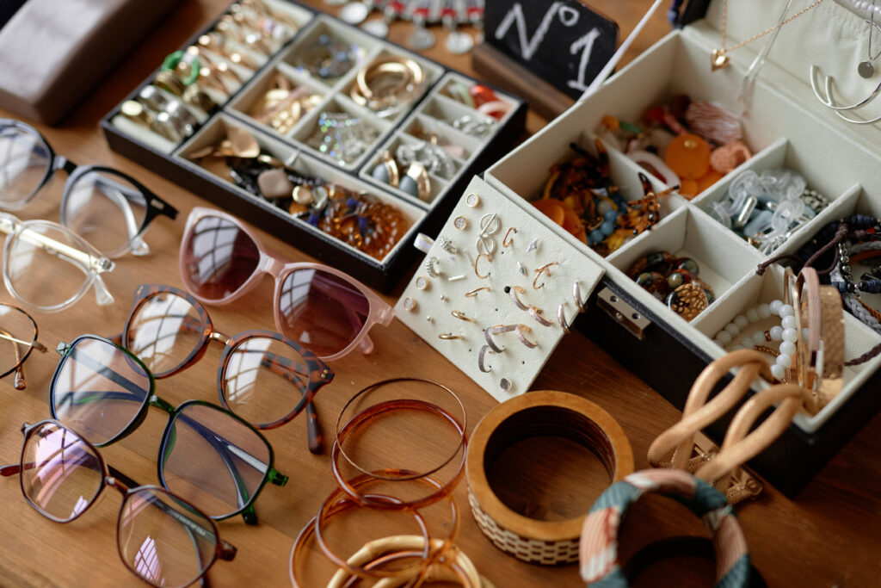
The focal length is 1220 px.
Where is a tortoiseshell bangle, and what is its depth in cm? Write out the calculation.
Location: (397, 473)
Opposite edges: (330, 461), (465, 456)
Size in the image = √((465 - 330)² + (461 - 456)²) = 135 px
Actual size ≈ 7.5 cm
Depth = focal length × actual size / size in the image = 1220 × 7.5 / 135 = 67.8 cm
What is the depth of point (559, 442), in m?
0.685
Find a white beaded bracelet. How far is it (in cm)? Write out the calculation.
Location: (760, 336)
Opposite edges: (731, 321), (795, 344)
Size in the image = √((795 - 731)² + (344 - 321)²) = 68 px
Actual size ≈ 3.8 cm
Depth = focal length × actual size / size in the image = 1220 × 3.8 / 68 = 68.2 cm
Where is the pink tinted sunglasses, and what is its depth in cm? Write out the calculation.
Location: (298, 286)
Opposite edges: (183, 238), (388, 324)
Size in the image = √((388 - 183)² + (324 - 238)²) = 222 px
Actual size ≈ 13.4 cm
Depth = focal length × actual size / size in the image = 1220 × 13.4 / 222 = 73.6 cm
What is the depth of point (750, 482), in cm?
65.9
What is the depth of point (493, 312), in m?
0.701
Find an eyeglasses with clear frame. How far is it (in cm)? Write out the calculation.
Location: (240, 363)
Opposite edges: (131, 310), (314, 404)
Size in the image = √((314 - 131)² + (404 - 310)²) = 206 px
Actual size ≈ 12.1 cm
Depth = focal length × actual size / size in the image = 1220 × 12.1 / 206 = 71.7 cm
